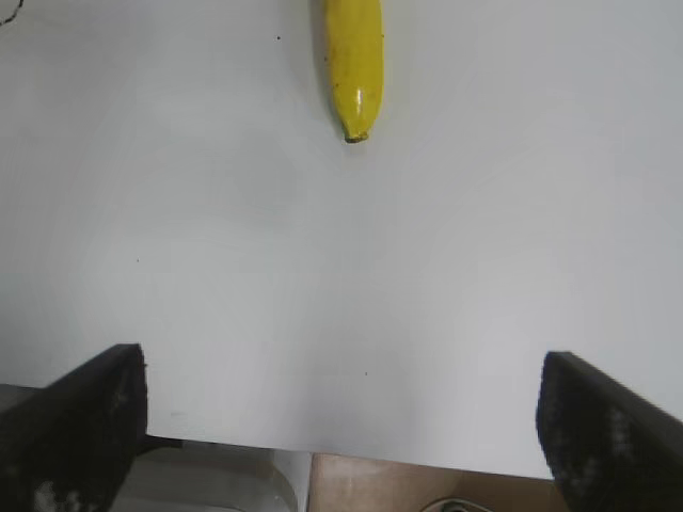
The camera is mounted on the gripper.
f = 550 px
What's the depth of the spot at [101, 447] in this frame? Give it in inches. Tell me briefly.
Roughly 4.0 inches from the viewpoint.
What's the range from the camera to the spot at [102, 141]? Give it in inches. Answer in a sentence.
I'd estimate 13.7 inches.
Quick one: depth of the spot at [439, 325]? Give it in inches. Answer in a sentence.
I'd say 13.7 inches.
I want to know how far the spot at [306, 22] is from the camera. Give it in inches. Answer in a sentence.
It's about 13.7 inches away.
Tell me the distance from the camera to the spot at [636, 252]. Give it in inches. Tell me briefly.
About 13.7 inches.
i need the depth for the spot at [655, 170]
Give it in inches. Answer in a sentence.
I'd say 13.7 inches.
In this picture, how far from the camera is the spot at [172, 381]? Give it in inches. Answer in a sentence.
I'd estimate 13.7 inches.
